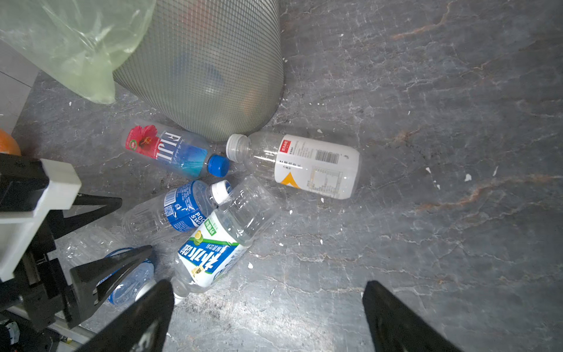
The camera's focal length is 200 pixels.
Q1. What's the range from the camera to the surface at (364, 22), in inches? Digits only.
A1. 13.9

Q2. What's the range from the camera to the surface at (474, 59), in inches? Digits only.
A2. 11.9

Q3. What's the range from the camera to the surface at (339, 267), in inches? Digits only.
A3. 10.9

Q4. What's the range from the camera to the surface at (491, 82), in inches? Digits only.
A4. 11.5

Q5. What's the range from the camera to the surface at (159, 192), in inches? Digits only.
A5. 14.0

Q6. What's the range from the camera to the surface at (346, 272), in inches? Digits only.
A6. 10.8

